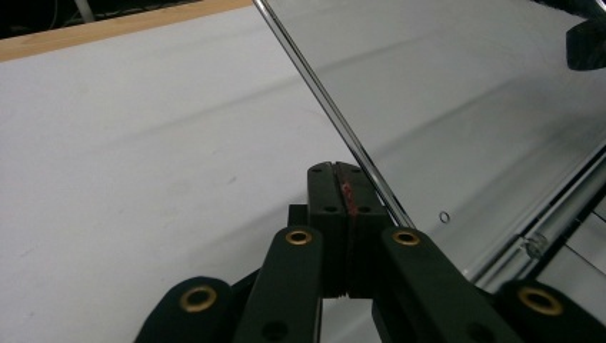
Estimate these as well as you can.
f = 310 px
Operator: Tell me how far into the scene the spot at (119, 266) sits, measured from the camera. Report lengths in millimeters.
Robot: Roughly 123 mm
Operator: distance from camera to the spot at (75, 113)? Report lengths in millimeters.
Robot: Roughly 181 mm
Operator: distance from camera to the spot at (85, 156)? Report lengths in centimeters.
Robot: Roughly 16.0 cm
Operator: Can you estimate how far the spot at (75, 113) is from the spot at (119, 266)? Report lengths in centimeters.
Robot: Roughly 11.0 cm
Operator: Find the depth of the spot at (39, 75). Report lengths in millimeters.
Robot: Roughly 202 mm
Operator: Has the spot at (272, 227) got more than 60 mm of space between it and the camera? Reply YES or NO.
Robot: YES
